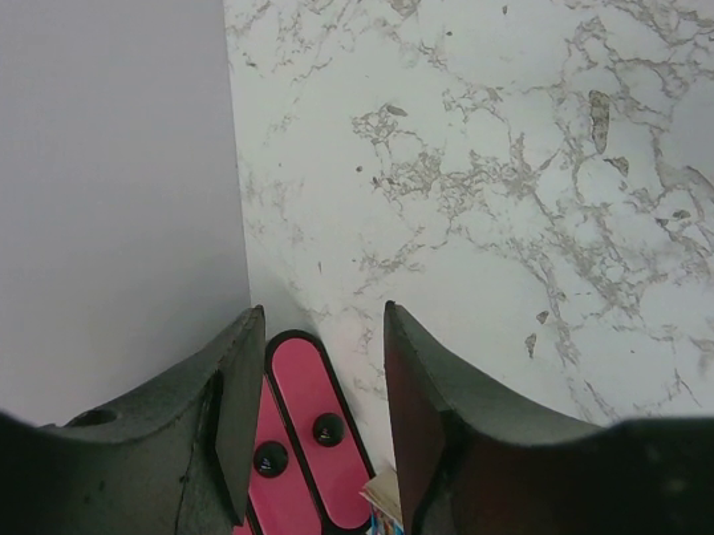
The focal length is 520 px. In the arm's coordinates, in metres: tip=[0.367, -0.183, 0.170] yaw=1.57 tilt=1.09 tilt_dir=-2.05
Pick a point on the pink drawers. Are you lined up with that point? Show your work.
Pink drawers: at (301, 386)
Going straight down, the gripper lands at: (636, 210)
Gap right in the image ≈ -0.234 m
Gap up in the image ≈ -0.249 m
Image right, in the arm's axes = (cos(yaw), sin(yaw)) = (cos(1.57), sin(1.57)) = (0.001, 1.000)
Image up, in the arm's axes = (-sin(yaw), cos(yaw)) = (-1.000, 0.001)
Move = gap right × image right + gap up × image up = -0.234 × (0.001, 1.000) + (-0.249) × (-1.000, 0.001) = (0.249, -0.234) m
Goal = tip + move = (0.367, -0.183) + (0.249, -0.234) = (0.616, -0.417) m
Length of the move = √(0.249² + (-0.234)²) = 0.342 m
Lined up (within 0.02 m)? 0.342 ≥ 0.02, so no
